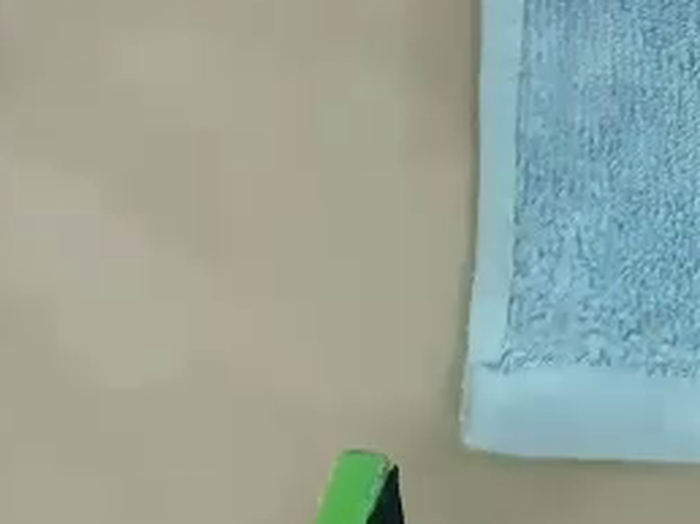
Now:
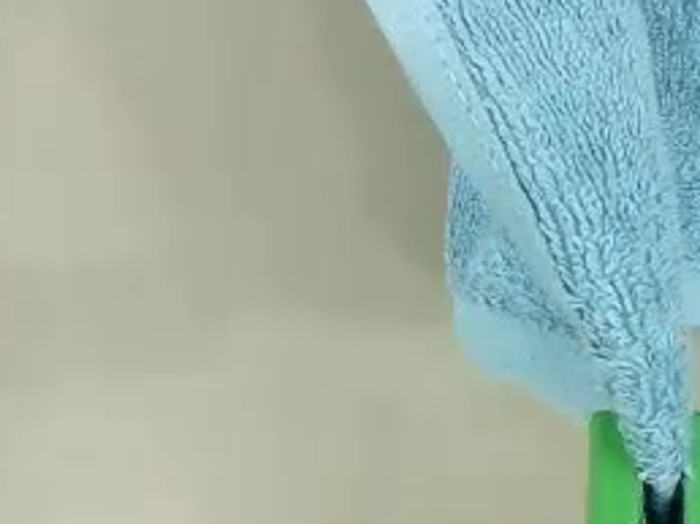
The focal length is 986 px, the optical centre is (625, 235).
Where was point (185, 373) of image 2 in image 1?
out of view
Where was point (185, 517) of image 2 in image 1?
out of view
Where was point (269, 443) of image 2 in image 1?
out of view
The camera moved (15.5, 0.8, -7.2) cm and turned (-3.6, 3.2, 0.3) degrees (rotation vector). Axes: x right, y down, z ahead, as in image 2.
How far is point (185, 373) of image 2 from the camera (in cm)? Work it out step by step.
In image 1: out of view, so can't triangulate
Estimated depth: about 28.2 cm
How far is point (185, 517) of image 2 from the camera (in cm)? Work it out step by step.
In image 1: out of view, so can't triangulate
Estimated depth: about 30.2 cm
